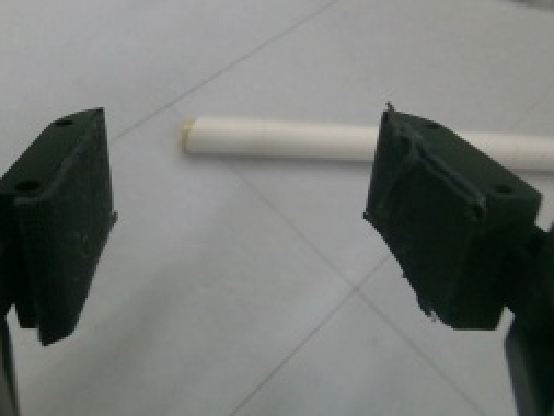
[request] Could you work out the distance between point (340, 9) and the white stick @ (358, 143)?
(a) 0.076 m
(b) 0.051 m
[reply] a
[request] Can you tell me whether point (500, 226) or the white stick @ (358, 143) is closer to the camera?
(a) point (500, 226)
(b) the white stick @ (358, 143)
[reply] a
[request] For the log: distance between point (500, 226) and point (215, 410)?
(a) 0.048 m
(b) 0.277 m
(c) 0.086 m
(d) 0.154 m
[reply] c
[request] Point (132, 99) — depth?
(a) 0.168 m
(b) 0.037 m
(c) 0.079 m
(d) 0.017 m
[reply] a
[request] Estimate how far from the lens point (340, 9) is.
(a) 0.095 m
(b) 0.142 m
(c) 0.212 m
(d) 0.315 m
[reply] c
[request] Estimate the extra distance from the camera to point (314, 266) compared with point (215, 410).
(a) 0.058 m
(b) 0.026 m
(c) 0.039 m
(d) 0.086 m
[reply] b
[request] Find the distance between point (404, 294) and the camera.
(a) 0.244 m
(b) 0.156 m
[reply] b
